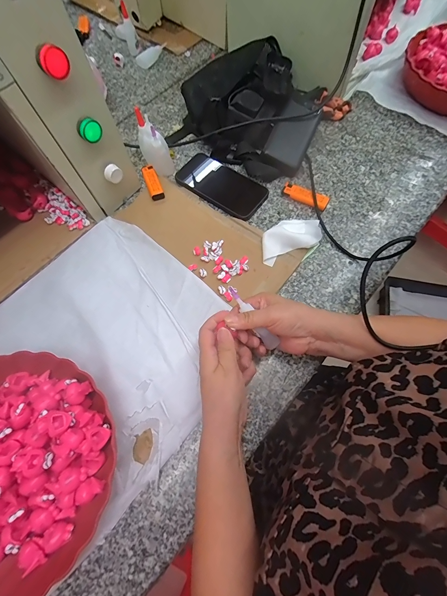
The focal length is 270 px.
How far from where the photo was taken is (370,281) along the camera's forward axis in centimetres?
41.5

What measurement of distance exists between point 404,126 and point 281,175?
0.283 meters

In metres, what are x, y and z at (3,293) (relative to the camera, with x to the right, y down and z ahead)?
(-0.338, -0.007, 0.415)

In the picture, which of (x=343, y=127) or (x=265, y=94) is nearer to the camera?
(x=265, y=94)

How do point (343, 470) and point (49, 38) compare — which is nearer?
point (343, 470)

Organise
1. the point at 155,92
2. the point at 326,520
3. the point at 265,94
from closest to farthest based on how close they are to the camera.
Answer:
the point at 326,520 < the point at 265,94 < the point at 155,92

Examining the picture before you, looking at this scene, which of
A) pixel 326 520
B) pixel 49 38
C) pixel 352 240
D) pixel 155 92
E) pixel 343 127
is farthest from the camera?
pixel 155 92

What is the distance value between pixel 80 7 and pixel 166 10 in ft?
0.950

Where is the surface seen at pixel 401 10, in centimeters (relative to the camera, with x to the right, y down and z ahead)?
(44.8, -72.3, 68.1)

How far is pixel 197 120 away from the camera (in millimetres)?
508

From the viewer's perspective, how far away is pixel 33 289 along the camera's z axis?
16.31 inches

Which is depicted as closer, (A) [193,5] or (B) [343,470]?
(B) [343,470]

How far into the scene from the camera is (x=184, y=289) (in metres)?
0.404

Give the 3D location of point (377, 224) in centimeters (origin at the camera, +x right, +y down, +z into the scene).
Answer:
(25.8, -12.3, 45.3)

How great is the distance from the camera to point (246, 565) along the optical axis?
249mm

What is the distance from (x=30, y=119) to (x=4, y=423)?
343mm

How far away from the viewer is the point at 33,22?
0.263 meters

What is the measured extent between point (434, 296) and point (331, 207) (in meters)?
0.964

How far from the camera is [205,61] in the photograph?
0.655 m

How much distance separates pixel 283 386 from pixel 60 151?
427 mm

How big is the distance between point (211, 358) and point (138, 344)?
0.129 m

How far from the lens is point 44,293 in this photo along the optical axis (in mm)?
410

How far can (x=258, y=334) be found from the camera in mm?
338
